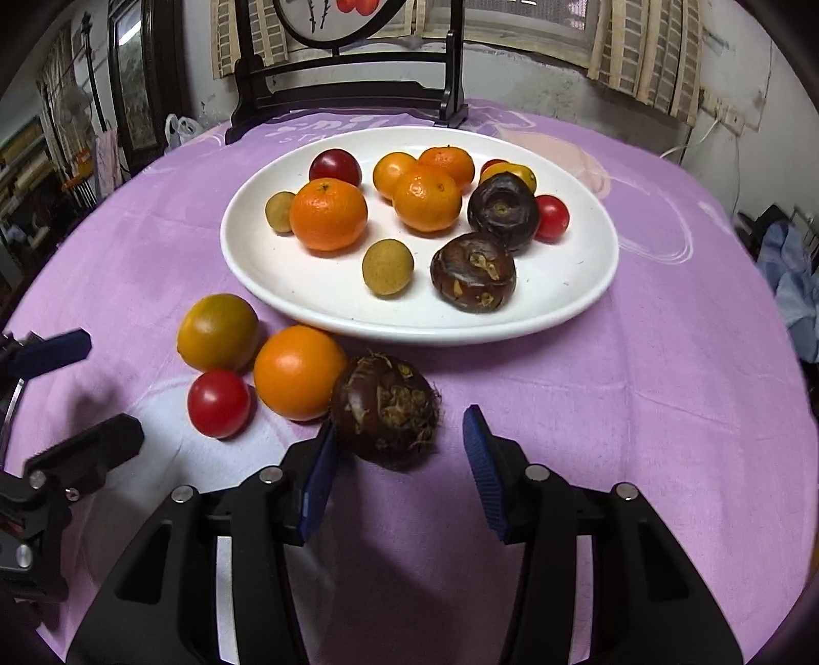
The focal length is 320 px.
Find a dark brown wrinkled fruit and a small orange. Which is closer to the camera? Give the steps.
Dark brown wrinkled fruit: at (382, 405), depth: about 10.0 cm
Small orange: at (428, 199), depth: about 17.0 cm
Depths: 10.0 < 17.0
Answer: dark brown wrinkled fruit
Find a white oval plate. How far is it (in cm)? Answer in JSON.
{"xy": [561, 278], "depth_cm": 16.4}
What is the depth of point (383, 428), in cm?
9.8
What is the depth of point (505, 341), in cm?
15.0
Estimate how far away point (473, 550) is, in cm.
9.4
